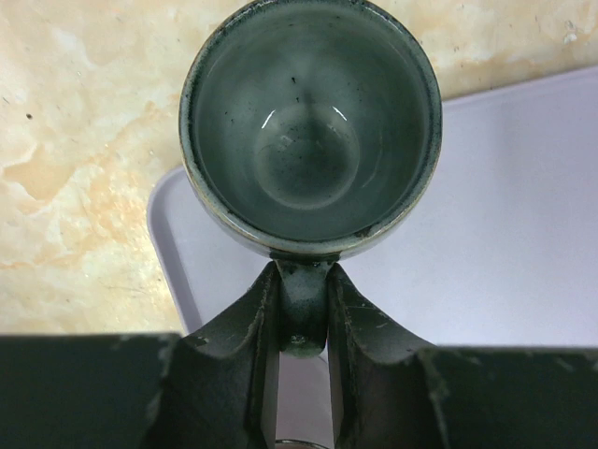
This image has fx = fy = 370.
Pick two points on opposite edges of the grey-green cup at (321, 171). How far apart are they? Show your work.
Real span ≈ 7.5 cm
Edges: (185, 83), (398, 222)
Span in pixels = √((398 - 185)² + (222 - 83)²) = 254 px
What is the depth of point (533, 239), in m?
0.240
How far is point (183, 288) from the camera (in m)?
0.238
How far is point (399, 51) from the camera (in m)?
0.114
